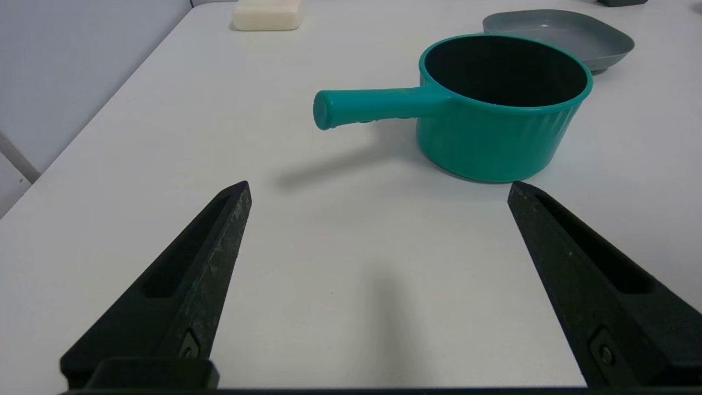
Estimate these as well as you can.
Query: what is distance of the spot at [287, 74] to the camera
[cm]
Result: 38.1
Query: At what distance from the camera does the spot at [646, 195] appear? [cm]
Result: 23.9
Query: Is the spot at [76, 286] further away from the camera than the spot at [167, 125]? Return a boolean.
Result: false
Query: From the camera, how far is the spot at [402, 302]? [cm]
Result: 19.1
Query: Next: depth of the spot at [627, 129] minus depth of the spot at [418, 311]. [cm]
Result: 10.5
Query: I need the actual distance from the spot at [287, 74] to the spot at [646, 195], not the on-screen one. [cm]
Result: 33.2
